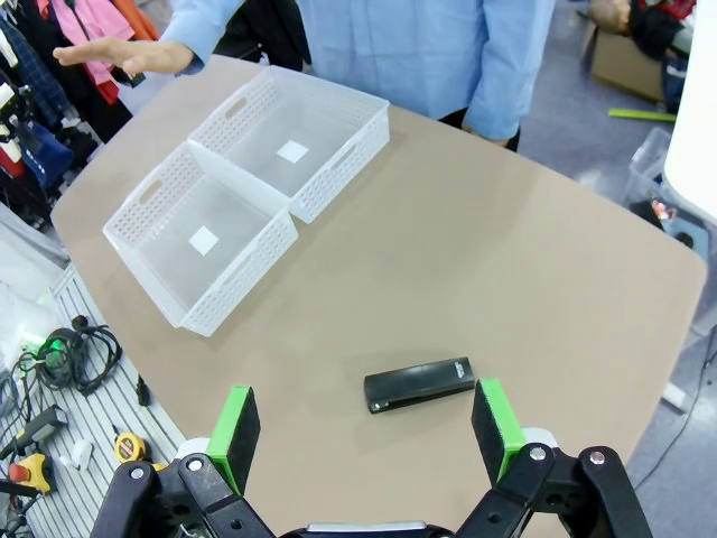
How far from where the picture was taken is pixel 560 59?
6.353 feet

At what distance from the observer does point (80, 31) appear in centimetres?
127.0

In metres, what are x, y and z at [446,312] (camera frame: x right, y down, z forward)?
(0.103, 0.042, 0.473)

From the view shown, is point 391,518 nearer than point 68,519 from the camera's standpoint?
Yes

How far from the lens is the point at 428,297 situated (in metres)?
0.486

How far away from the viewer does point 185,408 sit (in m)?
0.493

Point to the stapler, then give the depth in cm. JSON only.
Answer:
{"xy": [421, 385], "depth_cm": 40.1}

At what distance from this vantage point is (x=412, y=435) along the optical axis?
1.372 ft

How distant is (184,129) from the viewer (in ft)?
2.566

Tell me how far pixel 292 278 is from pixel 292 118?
330 mm

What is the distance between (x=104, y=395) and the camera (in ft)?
2.274

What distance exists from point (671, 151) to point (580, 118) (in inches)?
57.88

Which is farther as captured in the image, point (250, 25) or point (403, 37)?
point (250, 25)

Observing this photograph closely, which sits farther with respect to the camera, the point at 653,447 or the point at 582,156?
the point at 582,156

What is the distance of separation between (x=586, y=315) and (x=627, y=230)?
14.4cm

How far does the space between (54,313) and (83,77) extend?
1.272 m

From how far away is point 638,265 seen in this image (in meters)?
0.435

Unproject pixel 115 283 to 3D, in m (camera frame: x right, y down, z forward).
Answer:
(-0.430, 0.011, 0.630)
